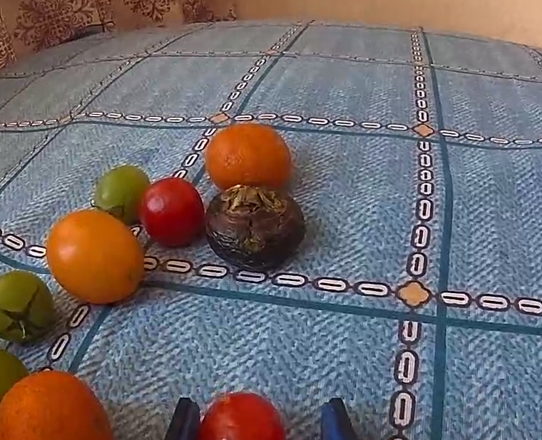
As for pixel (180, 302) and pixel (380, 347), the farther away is pixel (180, 302).
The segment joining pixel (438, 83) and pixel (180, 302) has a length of 253 mm.
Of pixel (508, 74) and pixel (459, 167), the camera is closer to pixel (459, 167).
